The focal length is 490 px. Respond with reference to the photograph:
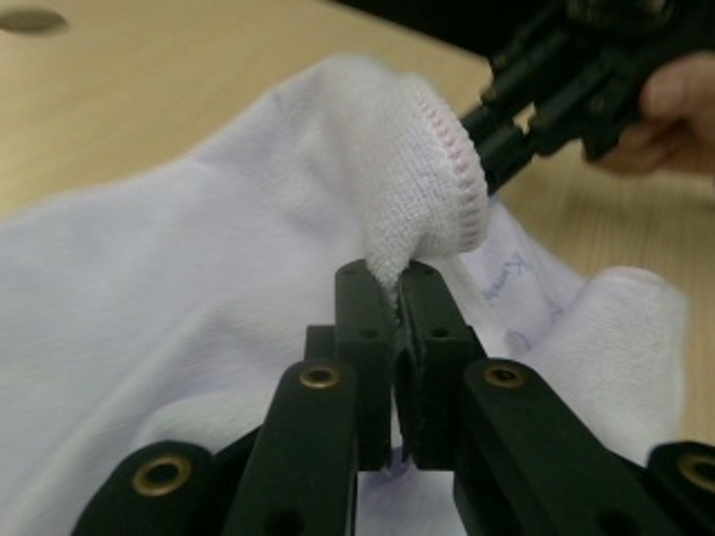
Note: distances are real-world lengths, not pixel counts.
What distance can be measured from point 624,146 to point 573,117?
0.066 metres

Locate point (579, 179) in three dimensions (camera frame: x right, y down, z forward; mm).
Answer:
(170, -68, 379)

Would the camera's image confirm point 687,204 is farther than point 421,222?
Yes

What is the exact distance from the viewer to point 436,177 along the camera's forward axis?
5.35 inches

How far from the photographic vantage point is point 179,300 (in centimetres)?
20.2

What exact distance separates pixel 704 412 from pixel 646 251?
12.2 cm

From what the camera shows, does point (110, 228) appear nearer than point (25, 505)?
No

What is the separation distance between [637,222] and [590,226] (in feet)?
0.152

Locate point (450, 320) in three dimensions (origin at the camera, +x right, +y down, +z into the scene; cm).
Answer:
(1.6, 0.9, 8.7)

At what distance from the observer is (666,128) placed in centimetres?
26.1

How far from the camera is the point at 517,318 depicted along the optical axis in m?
0.233

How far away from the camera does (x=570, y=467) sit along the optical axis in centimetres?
5.5

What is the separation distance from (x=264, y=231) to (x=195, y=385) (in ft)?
0.277

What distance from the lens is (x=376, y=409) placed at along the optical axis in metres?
0.082

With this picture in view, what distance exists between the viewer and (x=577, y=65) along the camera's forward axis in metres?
0.244

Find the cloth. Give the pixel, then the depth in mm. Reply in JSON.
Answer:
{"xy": [141, 302], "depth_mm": 197}

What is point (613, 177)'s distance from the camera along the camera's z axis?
394 mm

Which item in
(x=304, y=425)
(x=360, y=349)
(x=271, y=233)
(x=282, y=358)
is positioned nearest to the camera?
(x=304, y=425)
